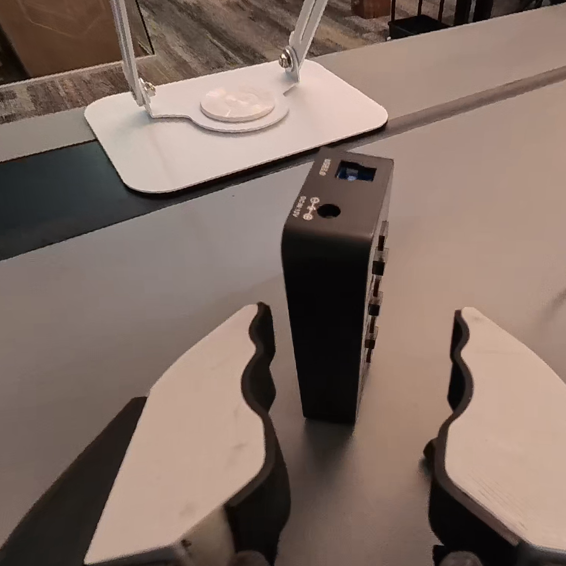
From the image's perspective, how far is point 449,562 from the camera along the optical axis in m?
0.05

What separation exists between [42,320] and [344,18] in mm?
3132

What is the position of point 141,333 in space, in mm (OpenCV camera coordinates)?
(-70, 30, 235)

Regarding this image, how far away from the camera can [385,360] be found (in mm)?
203

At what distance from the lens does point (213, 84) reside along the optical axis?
17.17 inches

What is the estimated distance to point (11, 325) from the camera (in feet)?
0.82

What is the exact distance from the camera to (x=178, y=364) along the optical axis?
105 mm

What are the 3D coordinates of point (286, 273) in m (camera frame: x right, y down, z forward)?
(0.002, -0.001, 0.120)

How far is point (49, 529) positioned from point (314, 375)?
9.9 centimetres

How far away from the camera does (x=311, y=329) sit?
0.442 feet

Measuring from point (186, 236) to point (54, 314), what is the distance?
85mm

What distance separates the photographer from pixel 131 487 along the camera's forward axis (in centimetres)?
7.3

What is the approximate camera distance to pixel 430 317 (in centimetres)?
21.8

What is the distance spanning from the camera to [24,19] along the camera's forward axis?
2.29 metres

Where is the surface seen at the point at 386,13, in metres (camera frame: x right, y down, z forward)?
(0.710, -1.706, 2.857)
